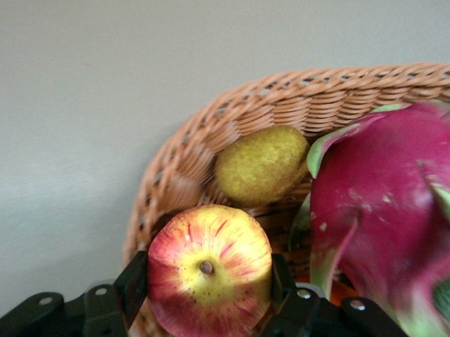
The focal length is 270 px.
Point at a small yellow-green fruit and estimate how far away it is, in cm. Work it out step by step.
Pixel: (261, 163)
Edge pixels: (218, 186), (308, 148)
Size in pixels = √((308 − 218)² + (186 − 148)²) = 98 px
Actual size ≈ 6.4 cm
Depth = focal length × actual size / size in pixels = 270 × 6.4 / 98 = 17.6 cm
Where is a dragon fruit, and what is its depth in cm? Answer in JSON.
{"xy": [382, 204], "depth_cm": 14.3}
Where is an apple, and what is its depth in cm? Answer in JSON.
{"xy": [209, 268], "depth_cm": 13.1}
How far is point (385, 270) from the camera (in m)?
0.144
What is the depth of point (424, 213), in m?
0.136
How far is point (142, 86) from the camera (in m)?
0.228
